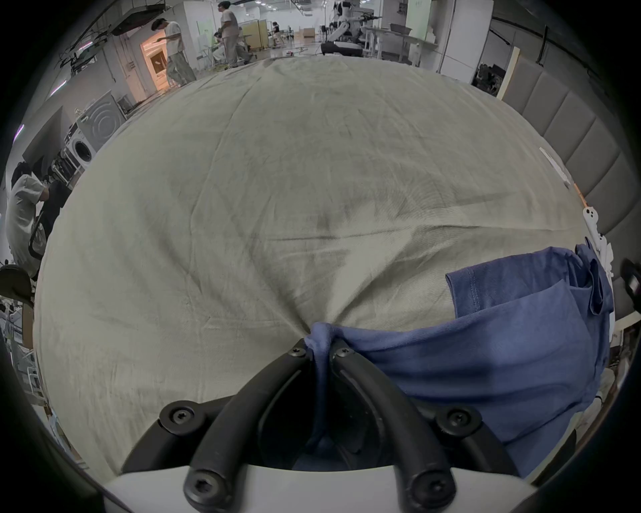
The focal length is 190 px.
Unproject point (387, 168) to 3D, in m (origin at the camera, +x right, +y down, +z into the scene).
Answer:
(0.055, -0.074, 0.142)

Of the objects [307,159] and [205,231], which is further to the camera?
[307,159]

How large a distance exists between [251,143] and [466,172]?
0.22m

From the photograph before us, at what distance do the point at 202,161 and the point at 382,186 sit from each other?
0.17 metres

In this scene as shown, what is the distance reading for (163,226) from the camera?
0.12 meters

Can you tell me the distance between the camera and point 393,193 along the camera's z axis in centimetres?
13.1

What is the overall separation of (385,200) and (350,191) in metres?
0.03

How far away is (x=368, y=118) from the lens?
0.587 feet

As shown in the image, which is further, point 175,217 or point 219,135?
point 219,135

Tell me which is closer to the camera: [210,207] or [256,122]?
[210,207]

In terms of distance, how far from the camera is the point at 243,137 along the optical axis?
0.17 metres

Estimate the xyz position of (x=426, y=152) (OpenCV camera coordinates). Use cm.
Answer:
(10.8, -10.8, 15.6)

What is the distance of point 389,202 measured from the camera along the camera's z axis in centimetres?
12.8

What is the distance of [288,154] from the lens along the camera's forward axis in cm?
14.9

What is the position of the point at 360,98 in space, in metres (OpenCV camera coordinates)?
(0.057, -0.230, 0.207)

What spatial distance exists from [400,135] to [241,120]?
0.628ft

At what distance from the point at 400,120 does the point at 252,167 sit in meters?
0.19

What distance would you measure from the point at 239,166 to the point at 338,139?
0.311ft

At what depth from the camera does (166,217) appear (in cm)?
12.6

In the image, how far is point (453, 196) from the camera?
13.2 cm

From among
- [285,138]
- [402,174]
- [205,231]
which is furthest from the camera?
[285,138]

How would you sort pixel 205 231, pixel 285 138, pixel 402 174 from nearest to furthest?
1. pixel 205 231
2. pixel 402 174
3. pixel 285 138

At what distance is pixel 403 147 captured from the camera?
0.16 meters
